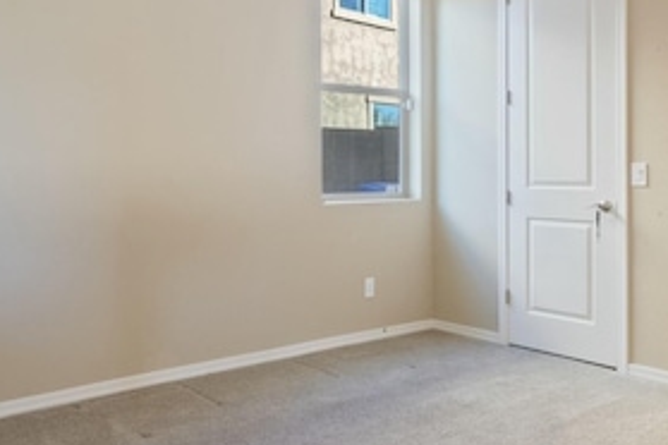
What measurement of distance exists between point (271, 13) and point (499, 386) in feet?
7.77

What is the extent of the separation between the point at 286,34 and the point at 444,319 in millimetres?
2214

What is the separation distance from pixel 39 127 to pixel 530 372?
2817mm

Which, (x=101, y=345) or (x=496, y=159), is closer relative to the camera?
(x=101, y=345)

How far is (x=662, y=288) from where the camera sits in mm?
3755

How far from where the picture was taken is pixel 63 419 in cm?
310

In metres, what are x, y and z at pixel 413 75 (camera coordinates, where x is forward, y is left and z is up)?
(4.80, -0.54, 1.03)

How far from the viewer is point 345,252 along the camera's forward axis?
4.42m

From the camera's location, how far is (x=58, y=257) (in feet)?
10.6

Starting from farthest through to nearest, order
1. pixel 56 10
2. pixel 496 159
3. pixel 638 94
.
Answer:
pixel 496 159
pixel 638 94
pixel 56 10

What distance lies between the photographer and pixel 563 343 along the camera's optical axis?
4208 millimetres

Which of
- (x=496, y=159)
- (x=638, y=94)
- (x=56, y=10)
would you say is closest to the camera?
(x=56, y=10)

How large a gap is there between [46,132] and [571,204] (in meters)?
2.86

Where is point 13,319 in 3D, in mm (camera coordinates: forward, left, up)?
(3134, 1442, -425)

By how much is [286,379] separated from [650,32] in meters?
2.64

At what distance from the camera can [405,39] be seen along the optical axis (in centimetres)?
480

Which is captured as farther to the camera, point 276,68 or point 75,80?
point 276,68

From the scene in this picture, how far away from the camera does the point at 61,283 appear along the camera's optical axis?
3.26 m

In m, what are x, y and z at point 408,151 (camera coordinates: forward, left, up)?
(4.86, -0.50, 0.50)

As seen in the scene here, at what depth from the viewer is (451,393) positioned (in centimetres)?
355

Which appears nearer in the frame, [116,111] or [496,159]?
[116,111]

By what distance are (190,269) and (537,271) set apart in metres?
2.06

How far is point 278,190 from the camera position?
13.3 feet
